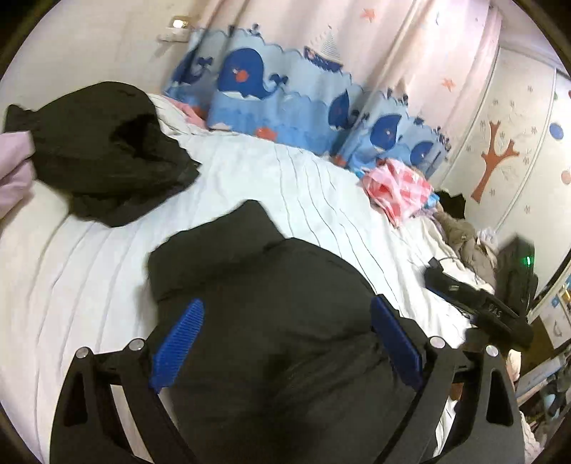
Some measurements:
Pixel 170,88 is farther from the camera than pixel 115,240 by 15.1 in.
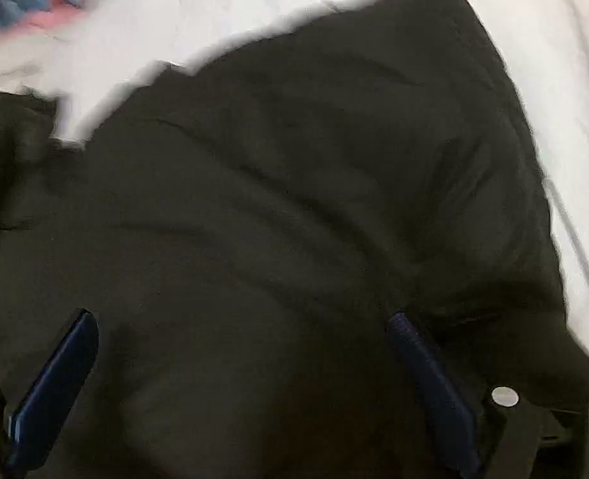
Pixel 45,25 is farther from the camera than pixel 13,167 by 7.1 in.
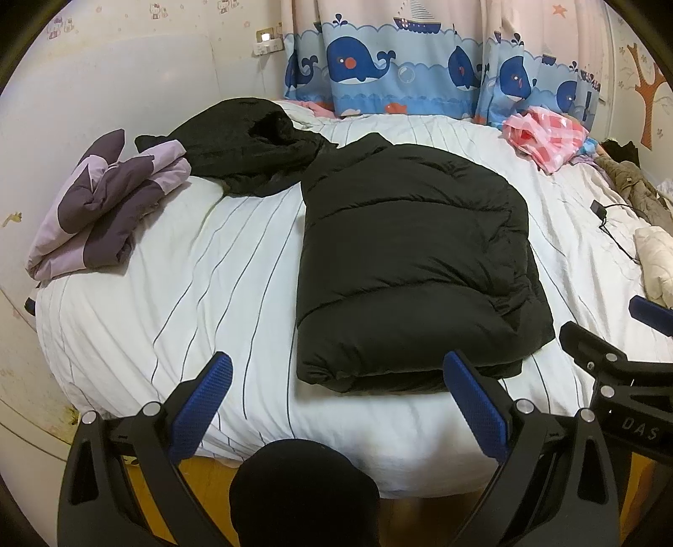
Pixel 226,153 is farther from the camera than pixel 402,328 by 13.8 in.
